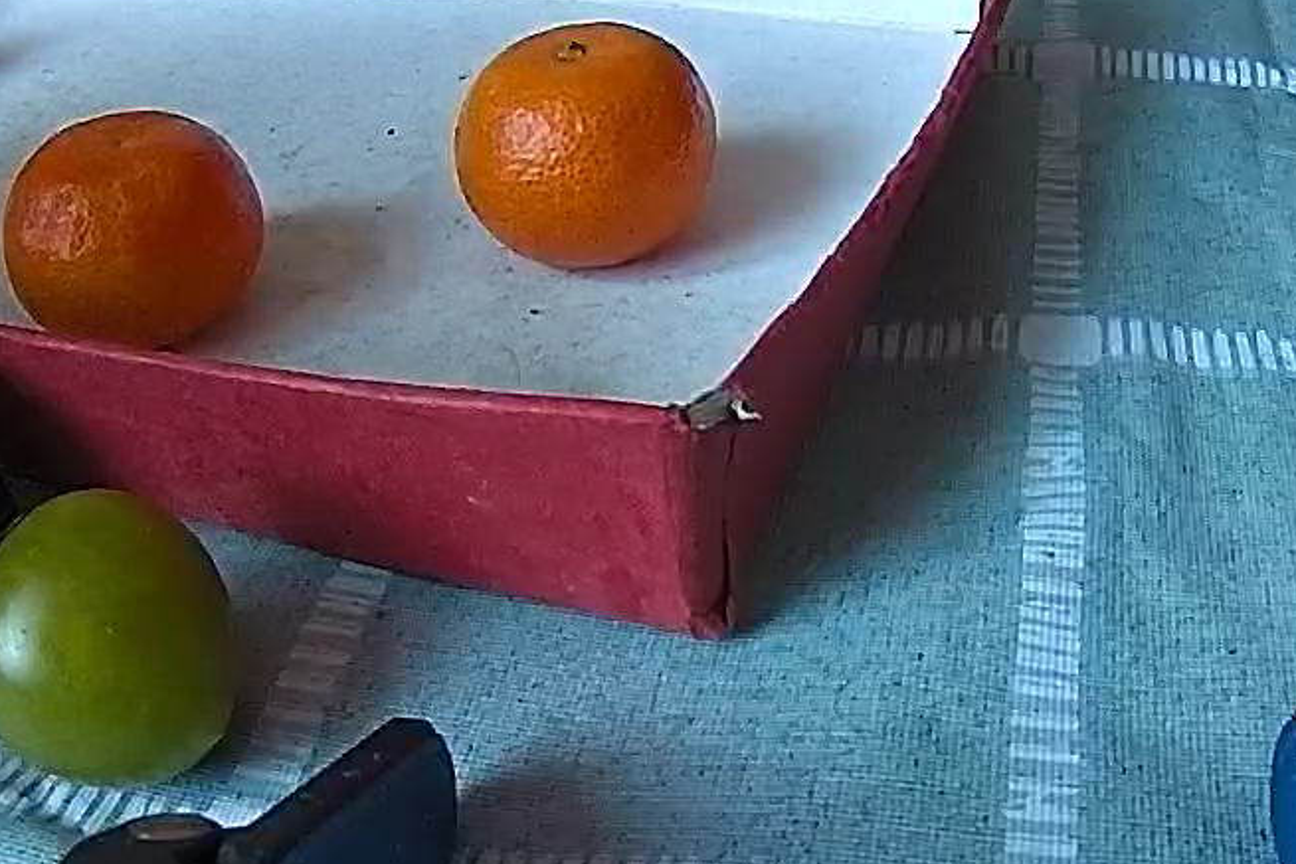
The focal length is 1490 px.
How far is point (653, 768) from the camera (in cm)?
16.3
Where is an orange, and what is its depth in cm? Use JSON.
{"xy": [588, 129], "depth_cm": 22.7}
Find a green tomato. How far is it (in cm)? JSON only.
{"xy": [93, 639], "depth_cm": 14.5}
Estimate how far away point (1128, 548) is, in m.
0.19
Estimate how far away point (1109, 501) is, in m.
0.20
